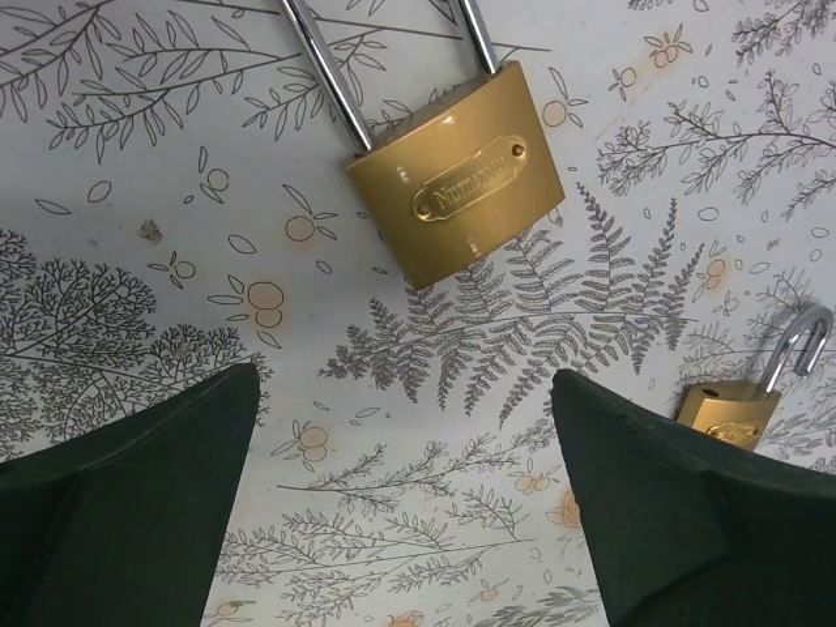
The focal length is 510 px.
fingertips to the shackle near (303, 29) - 0.097 m.
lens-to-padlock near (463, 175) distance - 0.145 m.
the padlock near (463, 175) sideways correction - Right: 0.017 m.
